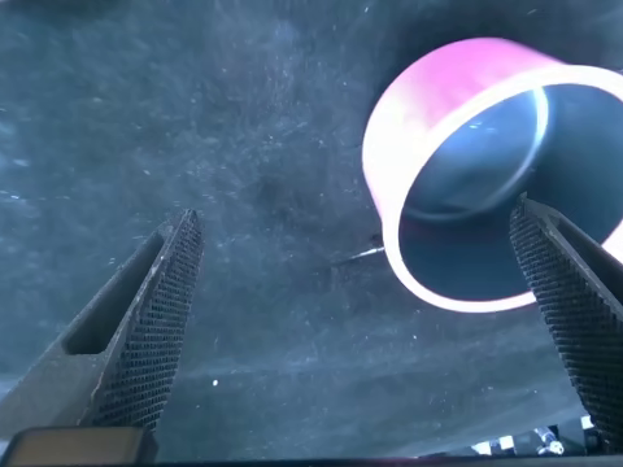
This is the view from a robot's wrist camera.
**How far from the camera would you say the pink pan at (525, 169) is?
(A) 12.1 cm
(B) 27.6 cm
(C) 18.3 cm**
(C) 18.3 cm

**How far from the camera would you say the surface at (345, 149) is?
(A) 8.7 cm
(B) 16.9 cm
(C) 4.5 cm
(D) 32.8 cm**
(B) 16.9 cm

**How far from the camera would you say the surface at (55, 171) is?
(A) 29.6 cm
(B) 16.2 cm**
(B) 16.2 cm

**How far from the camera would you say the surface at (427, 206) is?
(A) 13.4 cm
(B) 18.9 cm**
(B) 18.9 cm

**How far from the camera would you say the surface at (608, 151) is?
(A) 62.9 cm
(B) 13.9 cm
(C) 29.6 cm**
(B) 13.9 cm

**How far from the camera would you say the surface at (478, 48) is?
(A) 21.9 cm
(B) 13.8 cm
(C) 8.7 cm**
(B) 13.8 cm

